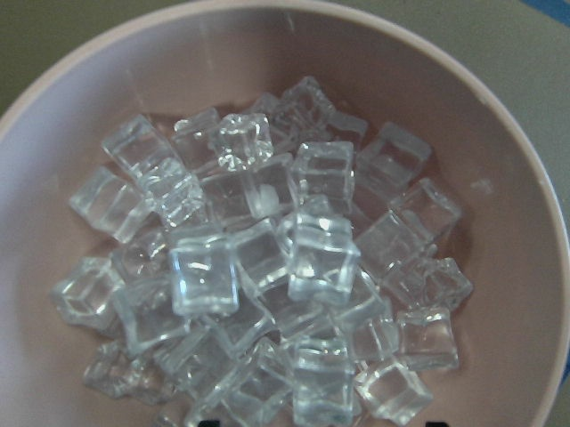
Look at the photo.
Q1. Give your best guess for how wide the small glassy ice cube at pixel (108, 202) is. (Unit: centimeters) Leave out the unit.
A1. 2.8

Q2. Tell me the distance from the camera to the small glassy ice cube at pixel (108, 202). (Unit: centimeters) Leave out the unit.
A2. 17.1

